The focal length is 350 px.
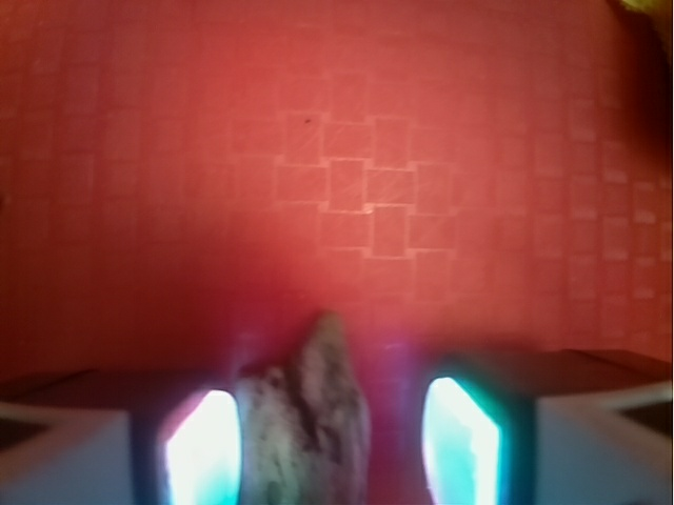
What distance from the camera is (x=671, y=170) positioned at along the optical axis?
0.083 meters

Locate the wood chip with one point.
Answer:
(304, 416)
